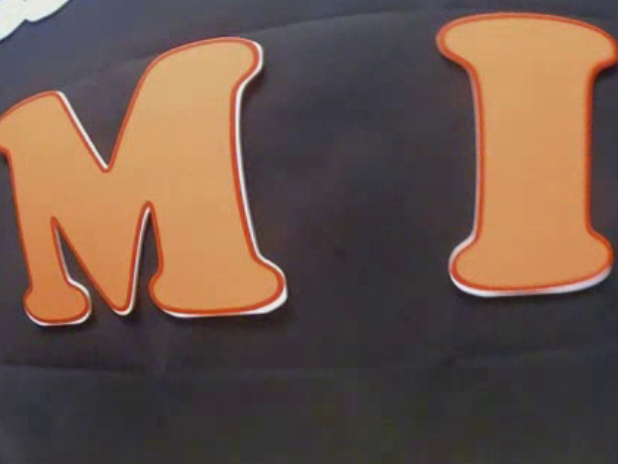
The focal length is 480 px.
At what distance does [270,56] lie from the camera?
440 millimetres

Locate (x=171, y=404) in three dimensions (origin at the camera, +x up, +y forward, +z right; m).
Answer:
(-0.227, 0.537, -0.181)

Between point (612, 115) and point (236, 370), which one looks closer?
point (612, 115)

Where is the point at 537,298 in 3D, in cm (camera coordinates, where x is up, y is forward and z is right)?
(-6.7, 40.9, 21.7)

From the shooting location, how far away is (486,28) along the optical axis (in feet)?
1.262

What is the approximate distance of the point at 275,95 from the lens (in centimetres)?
44.2

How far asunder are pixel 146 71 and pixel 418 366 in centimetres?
46.1

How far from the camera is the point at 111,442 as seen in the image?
583 millimetres

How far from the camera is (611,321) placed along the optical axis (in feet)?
1.306

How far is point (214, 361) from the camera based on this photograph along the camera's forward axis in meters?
0.508

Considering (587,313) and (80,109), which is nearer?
(587,313)

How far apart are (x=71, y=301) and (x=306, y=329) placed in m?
0.304

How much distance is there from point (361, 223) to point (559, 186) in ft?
0.607

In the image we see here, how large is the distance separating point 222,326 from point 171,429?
195 millimetres

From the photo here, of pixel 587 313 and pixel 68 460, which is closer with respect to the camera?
pixel 587 313

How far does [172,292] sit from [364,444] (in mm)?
287

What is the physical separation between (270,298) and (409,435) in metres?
0.231

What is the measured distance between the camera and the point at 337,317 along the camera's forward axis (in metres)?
0.463

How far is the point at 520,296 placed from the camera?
0.414 m

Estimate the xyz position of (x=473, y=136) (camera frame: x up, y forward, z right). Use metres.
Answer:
(0.102, 0.403, 0.141)

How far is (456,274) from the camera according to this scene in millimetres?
416
